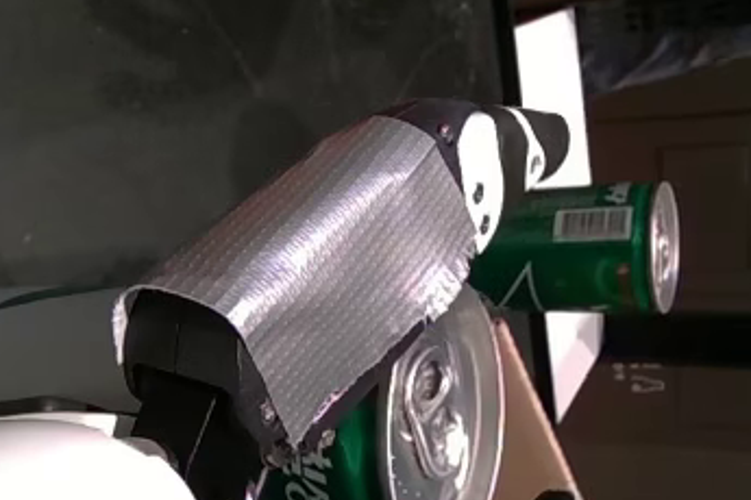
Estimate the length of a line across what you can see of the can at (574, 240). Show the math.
True size ≈ 4.7 cm
Edge pixels: (574, 190), (574, 309)
Size in pixels = 309 − 190 = 119 px
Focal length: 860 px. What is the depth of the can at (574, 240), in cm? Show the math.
Distance = focal length × true size / size in pixels = 860 × 4.7 / 119 = 34.0 cm
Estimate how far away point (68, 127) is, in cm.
23.4
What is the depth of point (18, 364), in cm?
16.2
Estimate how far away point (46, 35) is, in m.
0.23
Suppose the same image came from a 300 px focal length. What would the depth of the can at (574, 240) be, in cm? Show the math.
Distance = focal length × true size / size in pixels = 300 × 4.7 / 119 = 11.8 cm
